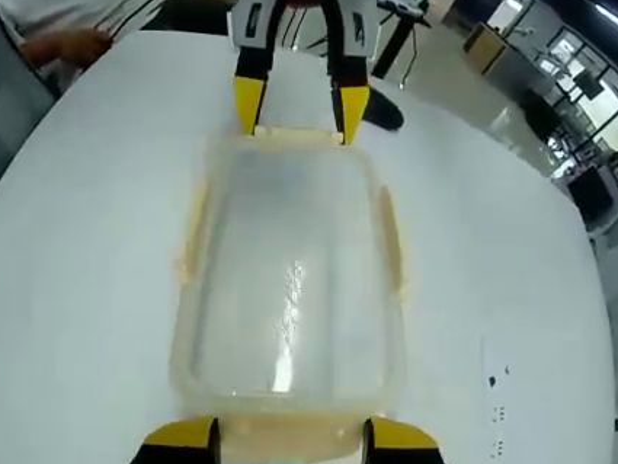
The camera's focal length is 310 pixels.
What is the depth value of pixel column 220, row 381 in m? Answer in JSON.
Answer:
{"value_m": 0.15}
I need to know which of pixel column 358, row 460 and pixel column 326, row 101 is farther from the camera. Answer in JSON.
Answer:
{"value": "pixel column 326, row 101"}
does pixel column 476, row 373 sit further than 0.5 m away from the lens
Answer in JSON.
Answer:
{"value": false}
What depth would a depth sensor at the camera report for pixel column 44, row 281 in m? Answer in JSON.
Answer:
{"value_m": 0.18}
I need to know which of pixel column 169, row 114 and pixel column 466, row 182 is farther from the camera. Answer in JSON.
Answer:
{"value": "pixel column 466, row 182"}
